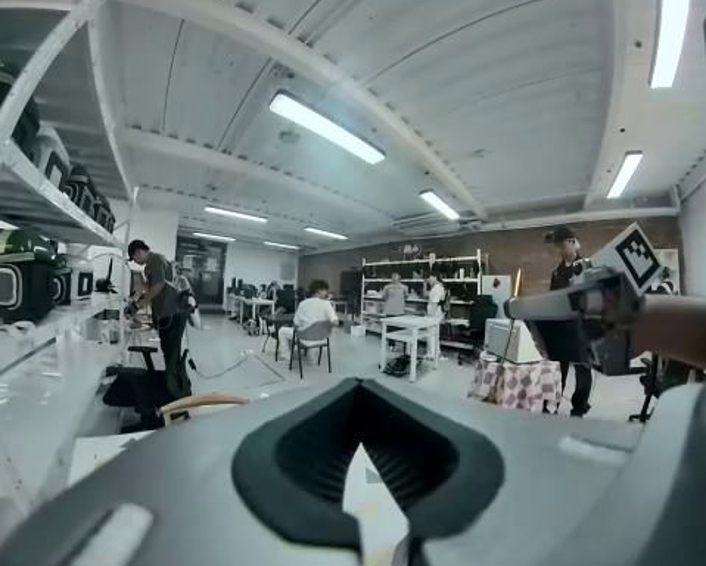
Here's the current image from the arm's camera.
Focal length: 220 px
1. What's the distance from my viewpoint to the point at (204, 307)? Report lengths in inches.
189.9 inches.
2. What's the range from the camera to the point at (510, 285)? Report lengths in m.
3.336 meters.
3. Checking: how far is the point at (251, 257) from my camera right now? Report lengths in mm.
4933 millimeters.
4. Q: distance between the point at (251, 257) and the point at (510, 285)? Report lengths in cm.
535.6 centimeters.
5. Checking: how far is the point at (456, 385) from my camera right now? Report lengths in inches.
100.1 inches.
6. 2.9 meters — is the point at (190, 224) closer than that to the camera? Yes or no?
No.
